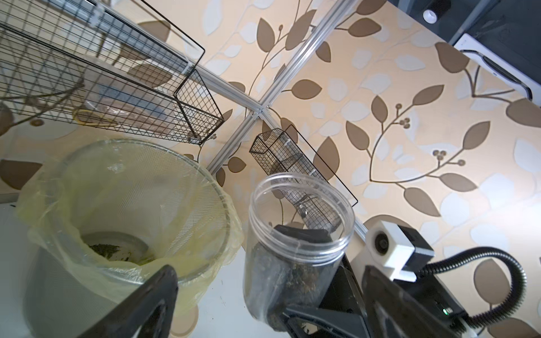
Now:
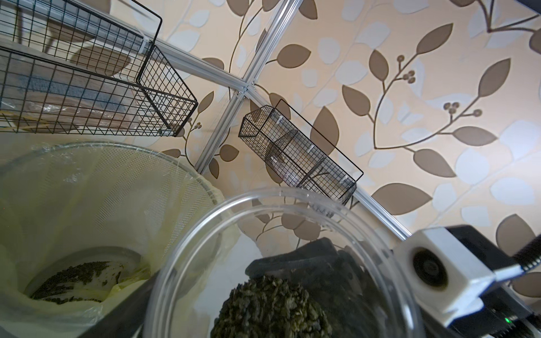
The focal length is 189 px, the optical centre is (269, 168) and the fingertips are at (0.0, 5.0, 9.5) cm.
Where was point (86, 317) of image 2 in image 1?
[128, 275]
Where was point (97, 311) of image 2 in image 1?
[137, 272]
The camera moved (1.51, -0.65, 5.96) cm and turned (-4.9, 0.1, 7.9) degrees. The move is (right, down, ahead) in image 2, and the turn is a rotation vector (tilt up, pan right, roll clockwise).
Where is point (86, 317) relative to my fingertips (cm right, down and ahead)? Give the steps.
Same point in image 1: (128, 275)
Lens distortion: small
Without the rotation = (128, 275) rotated by (4.9, -0.1, -7.9) degrees = (148, 272)
Disparity in x = 148 - 86 = 62 px
Pixels from centre = 148 - 269 = -121 px
Depth = (focal length * move right - pixels from centre * move ahead) / disparity = (189 * 1.51 - (-121) * 5.96) / 62 = (285.39 - (-721.16)) / 62 = 1006.55 / 62 = 16.2 cm
Right of the camera: about -15.7 cm
Down from the camera: about 12.0 cm
Offset = (right, down, depth) - fingertips = (-15.7, 12.0, 16.2) - (0.0, 5.0, 9.5) = (-15.7, 7.0, 6.7) cm
Between the fingers? no
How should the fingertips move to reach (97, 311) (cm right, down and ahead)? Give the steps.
Same point in image 1: (137, 272)
Lens distortion: small
Without the rotation = (137, 272) rotated by (4.9, -0.1, -7.9) degrees = (156, 268)
Disparity in x = 156 - 97 = 59 px
Pixels from centre = 156 - 269 = -113 px
Depth = (focal length * move right - pixels from centre * move ahead) / disparity = (189 * 1.51 - (-113) * 5.96) / 59 = (285.39 - (-673.48)) / 59 = 958.87 / 59 = 16.3 cm
Right of the camera: about -14.9 cm
Down from the camera: about 11.6 cm
Offset = (right, down, depth) - fingertips = (-14.9, 11.6, 16.3) - (0.0, 5.0, 9.5) = (-14.9, 6.6, 6.8) cm
Between the fingers? no
